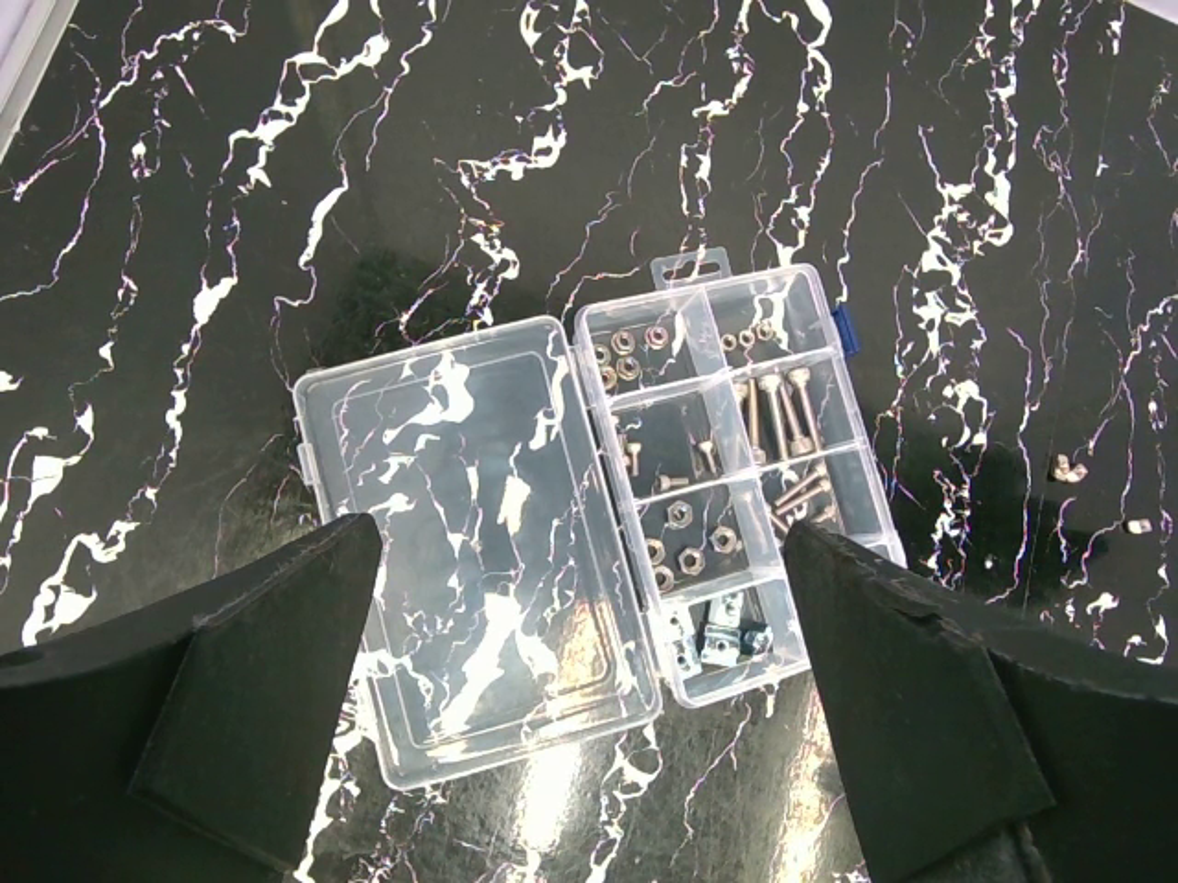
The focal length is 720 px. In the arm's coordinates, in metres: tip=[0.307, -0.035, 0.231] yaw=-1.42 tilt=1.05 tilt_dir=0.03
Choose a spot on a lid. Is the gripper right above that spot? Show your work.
Lid: at (505, 639)
Going straight down, the gripper lands at: (500, 557)
Offset right in the image: about 0.004 m
Offset up in the image: about -0.041 m
Image right, in the arm's axes = (cos(yaw), sin(yaw)) = (cos(-1.42), sin(-1.42)) = (0.150, -0.989)
Image up, in the arm's axes = (-sin(yaw), cos(yaw)) = (0.989, 0.150)
Move = offset right * image right + offset up * image up = 0.004 * (0.150, -0.989) + (-0.041) * (0.989, 0.150) = (-0.040, -0.010) m
New position = tip + move = (0.307, -0.035) + (-0.040, -0.010) = (0.267, -0.045) m
Length of the move = sqrt((-0.040)^2 + (-0.010)^2) = 0.041 m
Lined up (within 0.02 m)? 0.041 >= 0.02, so no
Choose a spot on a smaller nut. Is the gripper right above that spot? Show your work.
Smaller nut: at (692, 556)
Going straight down, the gripper lands at: (500, 557)
Offset right in the image: about 0.101 m
Offset up in the image: about 0.001 m
Image right, in the arm's axes = (cos(yaw), sin(yaw)) = (cos(-1.42), sin(-1.42)) = (0.150, -0.989)
Image up, in the arm's axes = (-sin(yaw), cos(yaw)) = (0.989, 0.150)
Move = offset right * image right + offset up * image up = 0.101 * (0.150, -0.989) + 0.001 * (0.989, 0.150) = (0.016, -0.100) m
New position = tip + move = (0.307, -0.035) + (0.016, -0.100) = (0.323, -0.135) m
Length of the move = sqrt(0.016^2 + (-0.100)^2) = 0.101 m
Lined up (within 0.02 m)? 0.101 >= 0.02, so no
